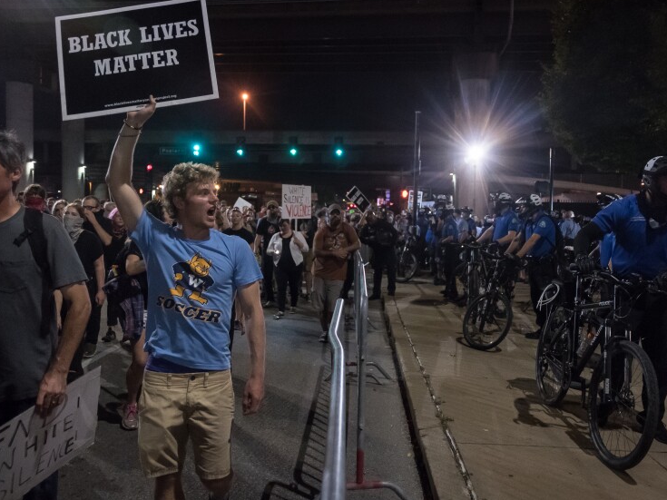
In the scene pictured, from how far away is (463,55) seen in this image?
1040 inches

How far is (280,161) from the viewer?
45362 millimetres

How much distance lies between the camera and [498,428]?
4.77 meters

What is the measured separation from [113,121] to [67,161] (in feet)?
18.7

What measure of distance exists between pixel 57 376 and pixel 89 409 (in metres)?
0.31

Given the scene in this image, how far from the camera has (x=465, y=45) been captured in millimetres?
26297

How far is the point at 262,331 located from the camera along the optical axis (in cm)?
293

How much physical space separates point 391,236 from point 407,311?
2.45 metres

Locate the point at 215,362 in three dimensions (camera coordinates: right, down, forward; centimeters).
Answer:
(-59, 56, 281)

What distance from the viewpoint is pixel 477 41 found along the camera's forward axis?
2547 cm

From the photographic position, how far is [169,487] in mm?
2738

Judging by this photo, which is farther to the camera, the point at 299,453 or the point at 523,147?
the point at 523,147

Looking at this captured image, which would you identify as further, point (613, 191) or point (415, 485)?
point (613, 191)

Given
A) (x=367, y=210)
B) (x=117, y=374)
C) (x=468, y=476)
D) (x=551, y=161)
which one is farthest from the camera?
(x=551, y=161)

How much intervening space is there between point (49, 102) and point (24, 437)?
46685 mm

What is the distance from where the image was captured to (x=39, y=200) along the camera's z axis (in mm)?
6271

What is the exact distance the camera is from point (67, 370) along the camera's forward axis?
103 inches

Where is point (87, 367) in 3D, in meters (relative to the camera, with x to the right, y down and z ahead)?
(-2.92, 1.39, 6.70)

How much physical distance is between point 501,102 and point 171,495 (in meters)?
32.6

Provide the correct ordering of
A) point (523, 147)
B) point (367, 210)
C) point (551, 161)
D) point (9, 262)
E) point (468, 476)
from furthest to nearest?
point (523, 147)
point (551, 161)
point (367, 210)
point (468, 476)
point (9, 262)

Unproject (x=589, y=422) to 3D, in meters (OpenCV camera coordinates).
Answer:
(2.06, 1.39, 4.55)

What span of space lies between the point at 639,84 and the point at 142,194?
106ft

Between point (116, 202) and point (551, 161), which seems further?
point (551, 161)
